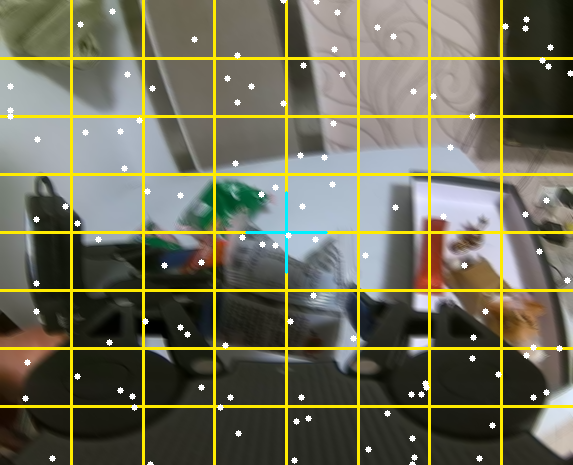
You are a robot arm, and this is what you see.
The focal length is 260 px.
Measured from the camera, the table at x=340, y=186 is 41.8 cm away.
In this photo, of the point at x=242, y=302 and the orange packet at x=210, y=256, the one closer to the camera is the point at x=242, y=302.
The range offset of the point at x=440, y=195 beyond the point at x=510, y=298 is 15.6 cm.
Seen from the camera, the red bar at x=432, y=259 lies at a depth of 26.0 cm.
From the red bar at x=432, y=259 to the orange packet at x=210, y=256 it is 23.6 cm.
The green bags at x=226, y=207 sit 34.9 cm from the camera.
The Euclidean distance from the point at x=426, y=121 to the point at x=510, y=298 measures 49.5 cm.
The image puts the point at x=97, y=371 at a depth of 4.4 cm.
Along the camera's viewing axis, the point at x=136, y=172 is 72.3 cm out.
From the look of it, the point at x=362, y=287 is 27.1 cm from the camera.
